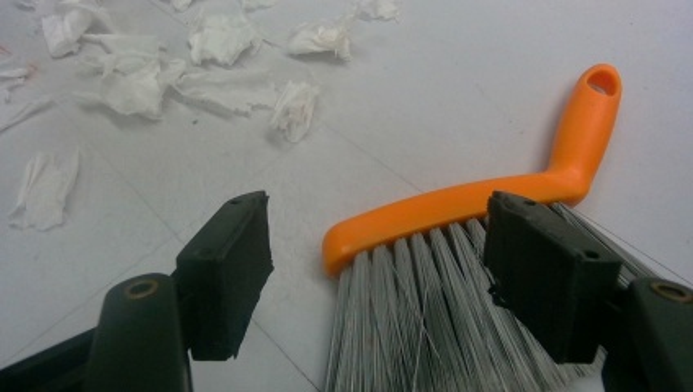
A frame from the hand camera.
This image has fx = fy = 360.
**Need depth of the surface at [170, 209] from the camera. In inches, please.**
6.2

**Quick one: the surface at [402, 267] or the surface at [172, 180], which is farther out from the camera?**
surface at [172, 180]

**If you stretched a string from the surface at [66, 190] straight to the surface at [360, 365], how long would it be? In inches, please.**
6.0

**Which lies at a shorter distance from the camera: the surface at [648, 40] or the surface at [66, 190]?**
surface at [66, 190]

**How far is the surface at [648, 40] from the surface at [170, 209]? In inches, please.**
12.6

